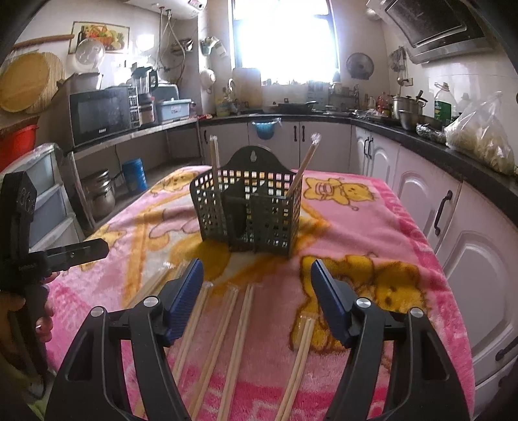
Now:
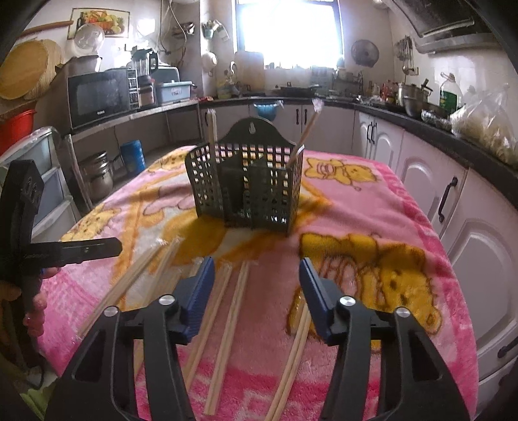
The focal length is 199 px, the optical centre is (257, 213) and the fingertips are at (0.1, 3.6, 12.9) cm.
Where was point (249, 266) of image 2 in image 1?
[253, 289]
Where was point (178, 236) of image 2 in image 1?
[185, 260]
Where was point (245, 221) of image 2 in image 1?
[248, 246]
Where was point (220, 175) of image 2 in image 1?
[223, 203]
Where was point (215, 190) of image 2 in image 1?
[219, 217]
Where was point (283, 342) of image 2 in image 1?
[286, 357]
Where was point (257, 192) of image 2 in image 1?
[260, 219]
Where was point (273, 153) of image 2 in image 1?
[274, 180]
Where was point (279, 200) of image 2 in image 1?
[280, 226]
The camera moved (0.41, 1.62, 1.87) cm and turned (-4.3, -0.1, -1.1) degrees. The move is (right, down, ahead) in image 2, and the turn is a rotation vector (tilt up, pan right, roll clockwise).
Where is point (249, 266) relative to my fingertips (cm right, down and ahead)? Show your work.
Match in image 1: (253, 289)
Lens distortion: small
Corrected for the turn = (253, 289) rotated by (4.3, 0.1, 1.1) degrees = (252, 272)
Shift in y = 272 - 266 = 6 px, too small to triangulate
Depth by eye: about 24.9 cm
Right of the camera: about -1.1 cm
Down from the camera: about 6.9 cm
From the fingertips = (right, down, depth) - fingertips = (-1.1, 6.9, 24.9) - (0.1, 3.6, 12.9) = (-1.2, 3.3, 12.0) cm
Between the fingers? no
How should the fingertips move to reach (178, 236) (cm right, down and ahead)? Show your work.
Match in image 1: (185, 260)
Lens distortion: small
Corrected for the turn = (185, 260) rotated by (4.3, 0.1, 1.1) degrees = (186, 243)
Shift in x = 186 - 178 = 8 px, too small to triangulate
Depth by eye: about 30.4 cm
Right of the camera: about -12.8 cm
Down from the camera: about 3.8 cm
From the fingertips = (right, down, depth) - fingertips = (-12.8, 3.8, 30.4) - (0.1, 3.6, 12.9) = (-12.9, 0.2, 17.5) cm
Between the fingers? no
